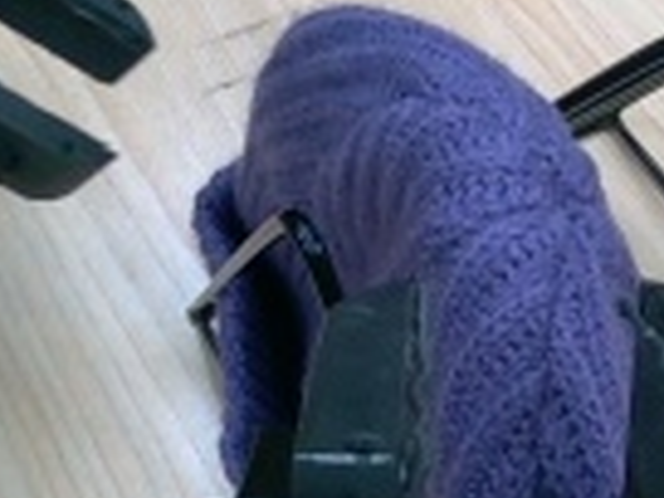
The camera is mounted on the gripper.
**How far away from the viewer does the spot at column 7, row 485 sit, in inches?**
12.0 in

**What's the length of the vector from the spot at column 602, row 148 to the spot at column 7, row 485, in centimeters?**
21.6 cm

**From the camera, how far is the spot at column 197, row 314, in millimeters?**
329 mm

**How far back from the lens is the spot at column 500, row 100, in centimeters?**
12.6 cm

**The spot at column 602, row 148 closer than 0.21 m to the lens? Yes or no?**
no

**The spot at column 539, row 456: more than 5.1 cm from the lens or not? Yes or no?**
yes

